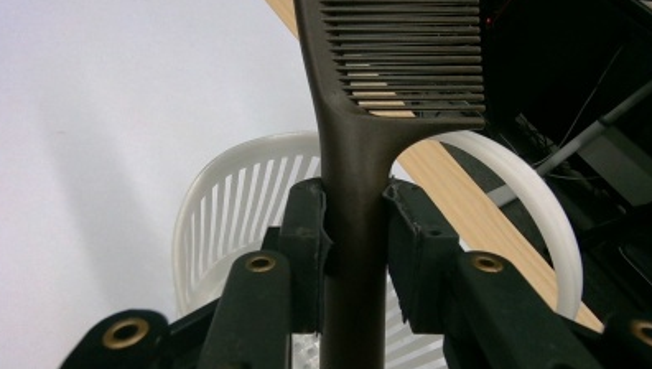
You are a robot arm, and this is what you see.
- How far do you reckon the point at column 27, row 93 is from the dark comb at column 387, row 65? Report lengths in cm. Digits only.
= 24.8
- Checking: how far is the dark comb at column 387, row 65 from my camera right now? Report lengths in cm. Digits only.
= 9.7
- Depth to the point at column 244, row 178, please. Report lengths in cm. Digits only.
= 15.3
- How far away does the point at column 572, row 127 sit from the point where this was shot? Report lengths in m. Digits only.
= 1.451
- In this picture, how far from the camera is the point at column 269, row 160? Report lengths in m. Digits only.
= 0.154
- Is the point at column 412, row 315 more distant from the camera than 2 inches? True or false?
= true
